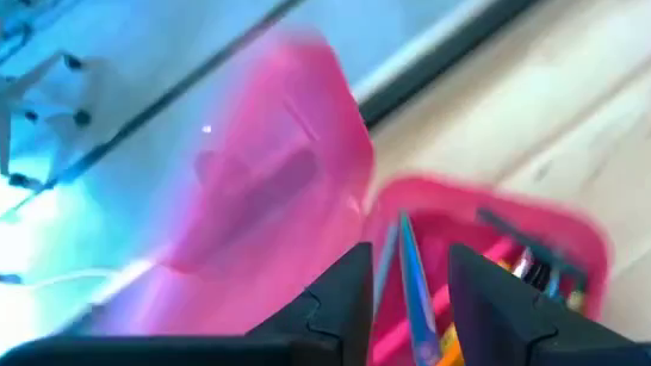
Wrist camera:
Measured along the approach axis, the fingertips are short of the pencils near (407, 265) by 12 cm.
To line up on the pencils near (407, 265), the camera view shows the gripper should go down.
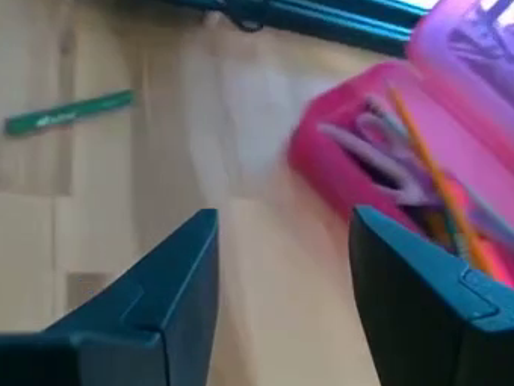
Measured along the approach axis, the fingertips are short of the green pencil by 16 cm.
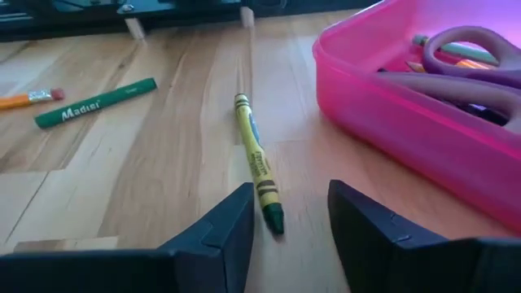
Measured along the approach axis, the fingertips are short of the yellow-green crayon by 2 cm.
